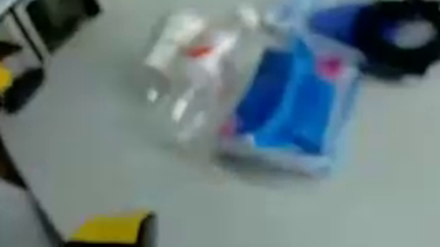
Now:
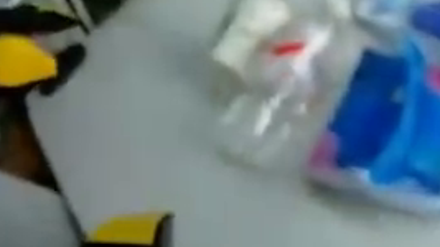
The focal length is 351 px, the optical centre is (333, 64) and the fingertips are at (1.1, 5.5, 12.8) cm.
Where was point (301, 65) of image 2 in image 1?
[211, 64]
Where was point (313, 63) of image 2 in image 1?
[221, 62]
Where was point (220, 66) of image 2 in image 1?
[150, 71]
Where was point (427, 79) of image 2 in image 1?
[315, 68]
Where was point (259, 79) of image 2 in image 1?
[179, 78]
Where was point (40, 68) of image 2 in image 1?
[1, 80]
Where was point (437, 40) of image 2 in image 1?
[321, 35]
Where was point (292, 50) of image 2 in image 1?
[204, 52]
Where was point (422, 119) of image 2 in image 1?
[305, 98]
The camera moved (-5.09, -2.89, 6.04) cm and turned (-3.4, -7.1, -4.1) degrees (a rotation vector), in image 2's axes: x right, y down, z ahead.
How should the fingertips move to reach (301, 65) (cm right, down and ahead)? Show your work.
Match in image 1: (211, 64)
Lens distortion: too large to triangulate
Depth ≈ 27.1 cm
Right of the camera = (x − centre x) × depth / focal length = (301 − 333) × 27.1 / 351 = -2.5 cm
Down from the camera = (y − centre y) × depth / focal length = (65 − 64) × 27.1 / 351 = 0.1 cm
From the fingertips = (right, down, depth) − fingertips = (-2.5, 0.1, 27.1) − (1.1, 5.5, 12.8) = (-3.6, -5.4, 14.3) cm
Is that point where the fingertips would close? no
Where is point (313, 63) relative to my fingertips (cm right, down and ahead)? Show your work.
Match in image 1: (221, 62)
Lens distortion: too large to triangulate
Depth ≈ 28.4 cm
Right of the camera = (x − centre x) × depth / focal length = (313 − 333) × 28.4 / 351 = -1.6 cm
Down from the camera = (y − centre y) × depth / focal length = (63 − 64) × 28.4 / 351 = -0.1 cm
From the fingertips = (right, down, depth) − fingertips = (-1.6, -0.1, 28.4) − (1.1, 5.5, 12.8) = (-2.7, -5.6, 15.6) cm
Is that point where the fingertips would close? no
